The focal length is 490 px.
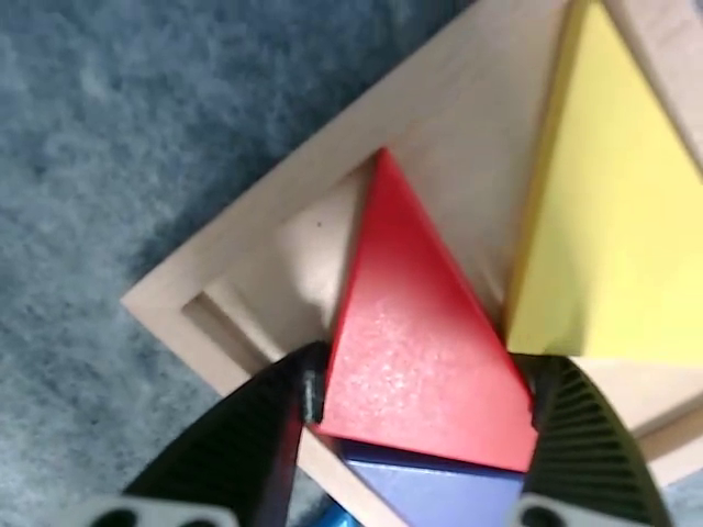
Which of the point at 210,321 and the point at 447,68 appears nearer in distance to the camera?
the point at 447,68

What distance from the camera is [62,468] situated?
139 mm

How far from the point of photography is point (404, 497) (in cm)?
12.9

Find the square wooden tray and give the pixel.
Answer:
(236, 290)

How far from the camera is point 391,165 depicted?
0.096m

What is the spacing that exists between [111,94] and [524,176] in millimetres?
84

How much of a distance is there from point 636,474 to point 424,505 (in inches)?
2.67

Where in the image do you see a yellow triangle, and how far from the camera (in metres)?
(615, 220), 0.100 metres

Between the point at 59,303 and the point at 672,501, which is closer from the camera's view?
the point at 59,303

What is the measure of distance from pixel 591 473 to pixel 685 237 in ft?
0.177

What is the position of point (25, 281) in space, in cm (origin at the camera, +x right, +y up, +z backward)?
(-7.8, -0.4, -11.5)

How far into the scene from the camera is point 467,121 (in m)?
0.095

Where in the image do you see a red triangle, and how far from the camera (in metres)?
(412, 363), 0.110 metres

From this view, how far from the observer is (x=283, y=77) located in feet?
0.315

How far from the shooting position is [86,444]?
135 mm

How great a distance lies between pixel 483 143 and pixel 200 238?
2.38 inches

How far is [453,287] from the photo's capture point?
10.3cm

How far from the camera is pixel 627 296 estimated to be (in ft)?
0.353

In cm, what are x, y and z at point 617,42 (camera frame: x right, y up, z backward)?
(4.4, 3.9, -8.6)

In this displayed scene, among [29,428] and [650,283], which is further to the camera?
[29,428]
